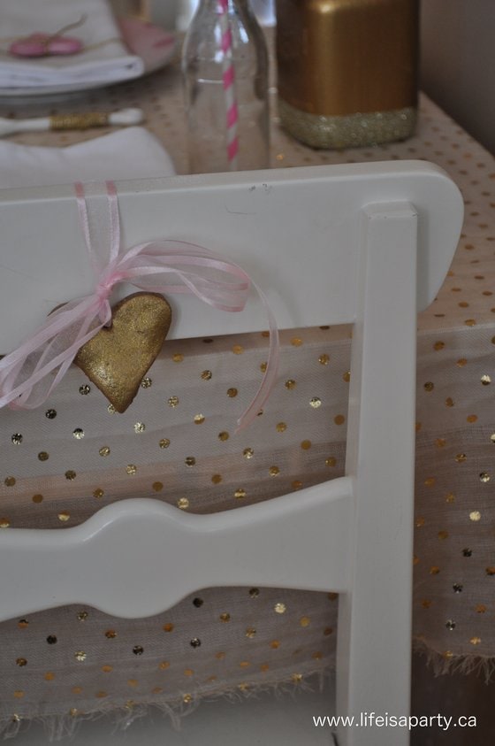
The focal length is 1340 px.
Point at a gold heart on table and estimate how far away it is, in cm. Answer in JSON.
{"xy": [126, 347], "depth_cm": 74.9}
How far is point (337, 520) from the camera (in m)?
0.830
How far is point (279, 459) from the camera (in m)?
0.897
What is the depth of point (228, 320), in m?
0.773
